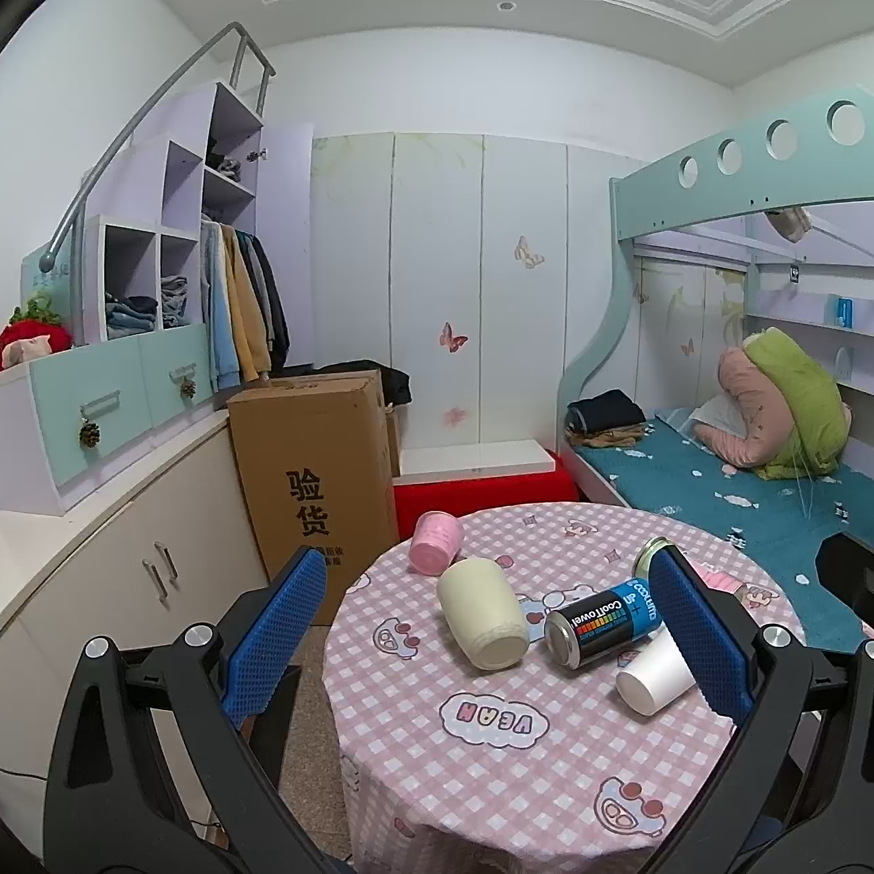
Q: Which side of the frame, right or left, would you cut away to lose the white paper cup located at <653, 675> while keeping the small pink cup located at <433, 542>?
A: Right.
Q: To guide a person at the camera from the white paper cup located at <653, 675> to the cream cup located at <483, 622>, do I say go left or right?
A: Left.
